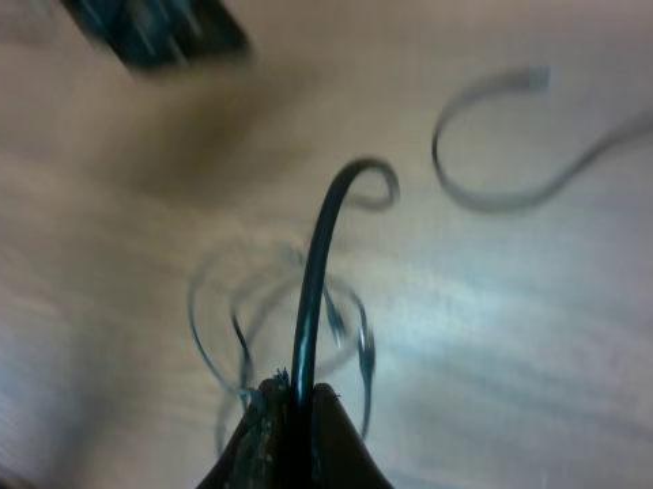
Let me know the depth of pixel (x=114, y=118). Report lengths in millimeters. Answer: ~566 mm.
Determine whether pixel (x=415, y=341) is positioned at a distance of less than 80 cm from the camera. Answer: Yes.
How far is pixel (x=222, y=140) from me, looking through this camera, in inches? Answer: ~20.5 in.
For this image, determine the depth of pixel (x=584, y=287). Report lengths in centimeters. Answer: ~40.0 cm.
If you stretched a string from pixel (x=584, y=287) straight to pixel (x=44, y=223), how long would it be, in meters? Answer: ~0.618 m.
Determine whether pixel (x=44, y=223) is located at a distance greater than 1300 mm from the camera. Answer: No.
